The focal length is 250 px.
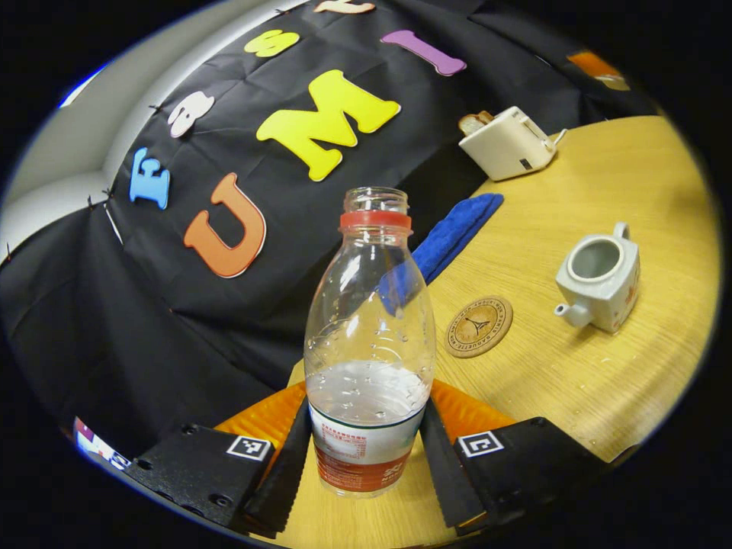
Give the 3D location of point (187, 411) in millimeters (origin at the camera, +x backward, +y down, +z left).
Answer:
(-425, 428, 497)

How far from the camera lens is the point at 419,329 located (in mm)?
91

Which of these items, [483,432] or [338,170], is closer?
[483,432]

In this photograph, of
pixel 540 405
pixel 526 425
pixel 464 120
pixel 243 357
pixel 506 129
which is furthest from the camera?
pixel 243 357

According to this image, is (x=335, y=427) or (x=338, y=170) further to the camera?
(x=338, y=170)

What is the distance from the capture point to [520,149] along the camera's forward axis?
0.37 m

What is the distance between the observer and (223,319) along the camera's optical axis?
635 millimetres

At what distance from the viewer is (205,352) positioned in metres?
0.59

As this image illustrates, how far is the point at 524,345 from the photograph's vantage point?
7.35 inches

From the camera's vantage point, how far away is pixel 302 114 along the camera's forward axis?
0.51m

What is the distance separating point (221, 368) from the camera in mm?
594

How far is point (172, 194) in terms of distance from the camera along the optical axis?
593 millimetres

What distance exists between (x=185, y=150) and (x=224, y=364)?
0.83m

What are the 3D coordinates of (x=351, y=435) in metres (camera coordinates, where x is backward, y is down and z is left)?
(-0.081, 0.077, 0.006)

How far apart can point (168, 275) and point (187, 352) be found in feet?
0.96

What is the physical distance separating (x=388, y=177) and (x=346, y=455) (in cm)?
60.4

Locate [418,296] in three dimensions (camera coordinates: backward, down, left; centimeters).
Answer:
(-9.3, 1.0, -2.1)

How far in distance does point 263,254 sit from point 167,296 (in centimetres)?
41.1

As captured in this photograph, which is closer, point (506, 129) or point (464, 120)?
point (506, 129)

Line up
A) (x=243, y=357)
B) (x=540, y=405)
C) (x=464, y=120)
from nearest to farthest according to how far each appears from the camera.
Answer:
1. (x=540, y=405)
2. (x=464, y=120)
3. (x=243, y=357)

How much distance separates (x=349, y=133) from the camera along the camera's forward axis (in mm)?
523

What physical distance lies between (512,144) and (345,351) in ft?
1.80

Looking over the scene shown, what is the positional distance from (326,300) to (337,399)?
47 millimetres
